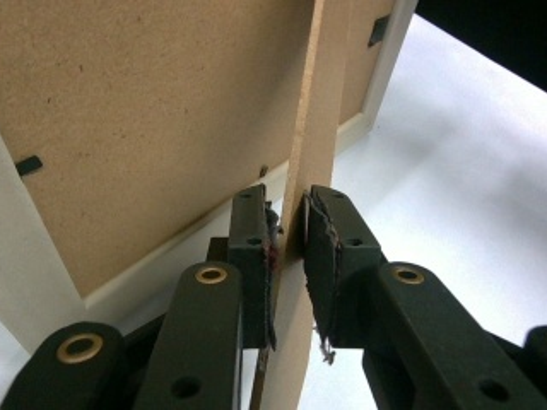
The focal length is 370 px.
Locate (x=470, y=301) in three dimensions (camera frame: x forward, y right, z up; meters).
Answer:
(0.221, 0.114, -0.056)

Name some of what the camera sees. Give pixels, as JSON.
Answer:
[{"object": "thin board", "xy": [313, 128]}]

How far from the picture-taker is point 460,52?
421 mm

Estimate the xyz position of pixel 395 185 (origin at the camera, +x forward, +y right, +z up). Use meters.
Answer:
(0.263, 0.084, 0.014)

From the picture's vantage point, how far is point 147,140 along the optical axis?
13.3cm

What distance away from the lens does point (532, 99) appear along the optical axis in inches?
15.54

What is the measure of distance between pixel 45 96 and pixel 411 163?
24.8cm

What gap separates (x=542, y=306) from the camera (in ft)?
0.77

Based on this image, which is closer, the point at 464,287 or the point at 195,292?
the point at 195,292

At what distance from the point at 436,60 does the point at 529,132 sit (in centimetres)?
11.4

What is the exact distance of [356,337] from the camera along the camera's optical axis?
0.08 metres

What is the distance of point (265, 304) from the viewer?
3.11 inches

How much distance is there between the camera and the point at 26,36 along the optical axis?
85 mm

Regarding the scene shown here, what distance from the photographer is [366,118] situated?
27.8cm

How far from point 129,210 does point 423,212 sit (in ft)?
0.63

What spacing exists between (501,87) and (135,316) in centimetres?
41.1

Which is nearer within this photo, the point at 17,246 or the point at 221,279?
the point at 221,279

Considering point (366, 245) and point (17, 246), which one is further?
point (17, 246)
